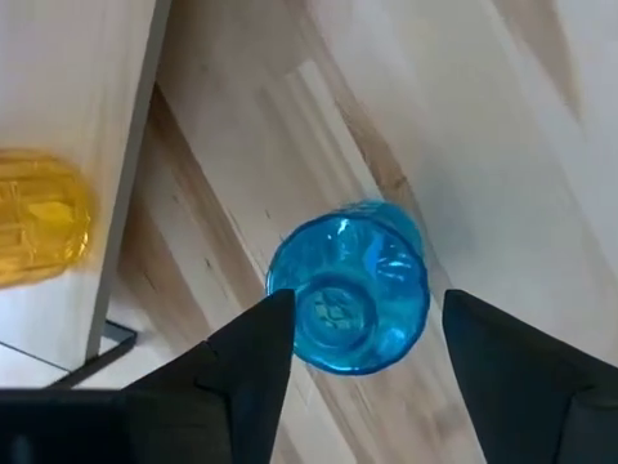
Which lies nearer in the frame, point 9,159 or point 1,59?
point 9,159

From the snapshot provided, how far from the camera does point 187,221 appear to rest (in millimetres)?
259

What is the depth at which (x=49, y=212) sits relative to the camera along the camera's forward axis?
196mm

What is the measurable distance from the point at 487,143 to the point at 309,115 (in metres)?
0.10

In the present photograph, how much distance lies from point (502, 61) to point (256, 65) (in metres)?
0.13

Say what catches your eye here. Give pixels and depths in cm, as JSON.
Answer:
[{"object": "blue vase", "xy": [348, 290], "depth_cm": 13.7}]

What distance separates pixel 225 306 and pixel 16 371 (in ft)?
0.56

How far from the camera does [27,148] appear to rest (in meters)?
0.22

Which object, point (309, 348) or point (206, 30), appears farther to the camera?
point (206, 30)

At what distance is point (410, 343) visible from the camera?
14.5 cm

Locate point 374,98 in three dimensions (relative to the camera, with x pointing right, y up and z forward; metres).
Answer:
(0.035, 0.072, 0.224)

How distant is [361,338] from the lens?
137 millimetres

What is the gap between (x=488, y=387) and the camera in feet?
0.26

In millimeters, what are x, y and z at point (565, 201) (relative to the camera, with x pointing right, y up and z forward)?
(134, 16, 207)

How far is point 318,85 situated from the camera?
0.756 ft

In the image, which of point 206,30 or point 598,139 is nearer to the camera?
point 598,139

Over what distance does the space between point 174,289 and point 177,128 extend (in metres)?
0.10

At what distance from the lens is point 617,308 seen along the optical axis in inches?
8.17
